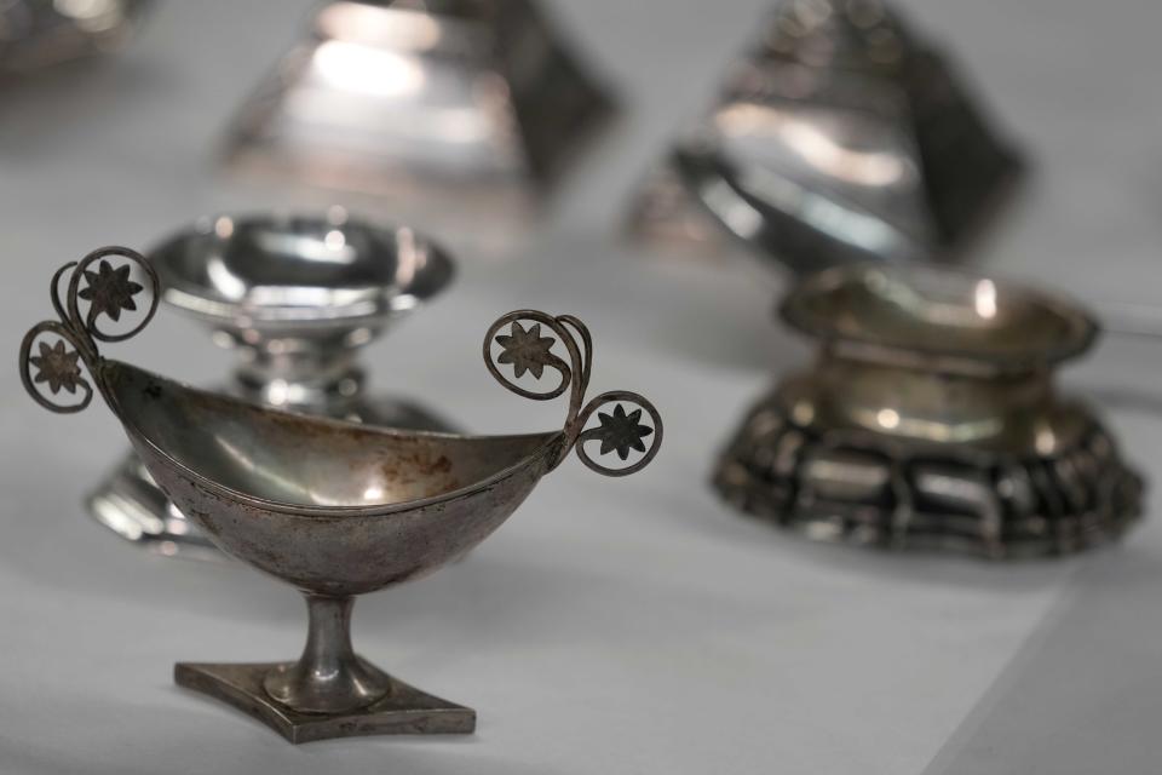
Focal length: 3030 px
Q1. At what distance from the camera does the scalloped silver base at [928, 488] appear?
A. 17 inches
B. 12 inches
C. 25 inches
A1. C

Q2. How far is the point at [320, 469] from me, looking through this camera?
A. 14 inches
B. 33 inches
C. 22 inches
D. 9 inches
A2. C

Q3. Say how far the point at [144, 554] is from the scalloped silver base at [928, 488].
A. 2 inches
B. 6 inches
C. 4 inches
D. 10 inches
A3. B

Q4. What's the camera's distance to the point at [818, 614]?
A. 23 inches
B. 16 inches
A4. A

